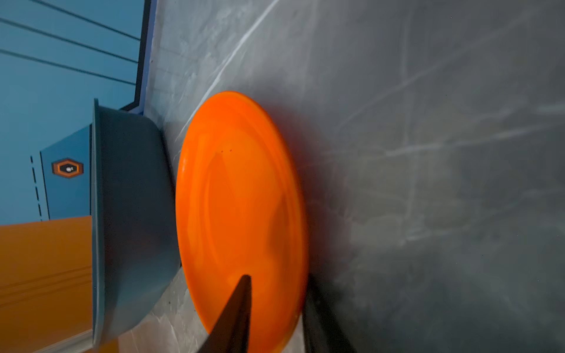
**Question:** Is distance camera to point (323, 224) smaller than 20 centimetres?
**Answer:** Yes

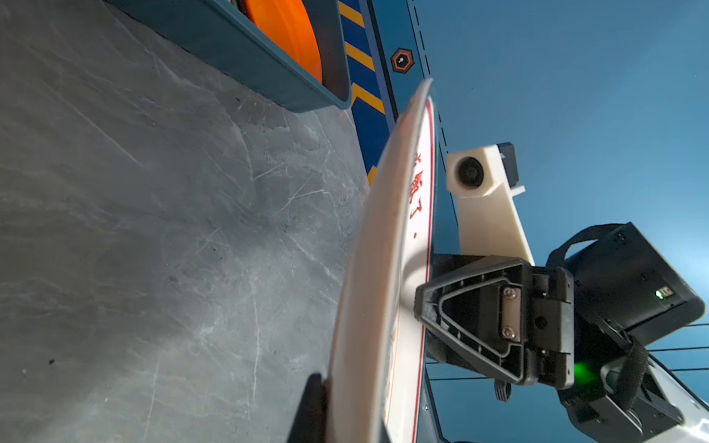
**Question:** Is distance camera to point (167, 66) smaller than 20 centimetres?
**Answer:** No

